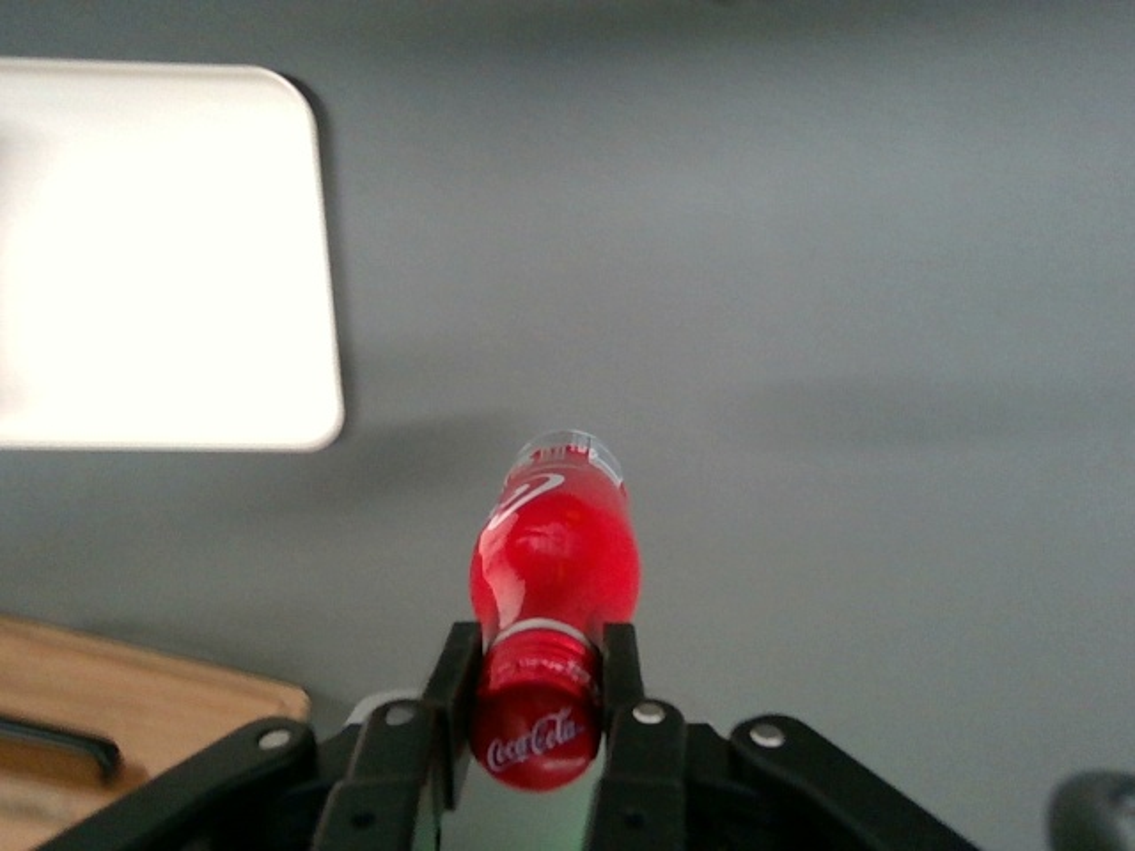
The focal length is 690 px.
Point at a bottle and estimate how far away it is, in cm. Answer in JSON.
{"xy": [554, 575], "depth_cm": 16.2}
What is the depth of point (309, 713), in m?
0.603
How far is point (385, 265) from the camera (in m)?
0.478
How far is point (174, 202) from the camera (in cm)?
45.6
